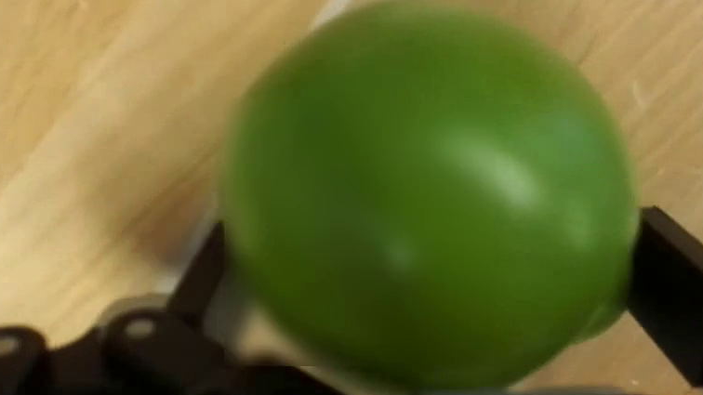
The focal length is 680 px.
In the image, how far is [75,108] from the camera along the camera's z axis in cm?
13.6

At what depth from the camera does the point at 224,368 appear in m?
0.093

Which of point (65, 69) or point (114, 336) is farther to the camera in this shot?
point (65, 69)

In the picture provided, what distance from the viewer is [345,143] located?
111 millimetres

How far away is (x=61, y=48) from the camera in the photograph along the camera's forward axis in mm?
132

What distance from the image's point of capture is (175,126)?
14.2 cm

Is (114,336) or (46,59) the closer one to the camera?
(114,336)

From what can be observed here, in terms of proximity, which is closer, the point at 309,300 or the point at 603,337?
the point at 309,300

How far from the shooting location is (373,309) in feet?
0.373

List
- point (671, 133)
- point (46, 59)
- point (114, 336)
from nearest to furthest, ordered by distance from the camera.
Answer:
point (114, 336), point (46, 59), point (671, 133)

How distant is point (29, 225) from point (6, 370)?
53 millimetres

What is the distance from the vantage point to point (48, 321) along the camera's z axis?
0.147 metres

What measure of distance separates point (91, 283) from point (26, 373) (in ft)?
0.181

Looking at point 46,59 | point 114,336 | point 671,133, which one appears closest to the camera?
point 114,336

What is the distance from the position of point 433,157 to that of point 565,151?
23mm

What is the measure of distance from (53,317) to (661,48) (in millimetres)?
150

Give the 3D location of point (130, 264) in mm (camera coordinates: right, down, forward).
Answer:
(-49, 15, 148)

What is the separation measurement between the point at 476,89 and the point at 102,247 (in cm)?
8.6

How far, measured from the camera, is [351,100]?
0.369 feet

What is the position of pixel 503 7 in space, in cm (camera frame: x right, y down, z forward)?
(3.3, -4.1, 15.1)

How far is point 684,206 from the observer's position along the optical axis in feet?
0.570

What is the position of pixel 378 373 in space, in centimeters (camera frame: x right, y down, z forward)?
(0.5, 3.1, 11.8)

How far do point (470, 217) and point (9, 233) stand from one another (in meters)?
0.095
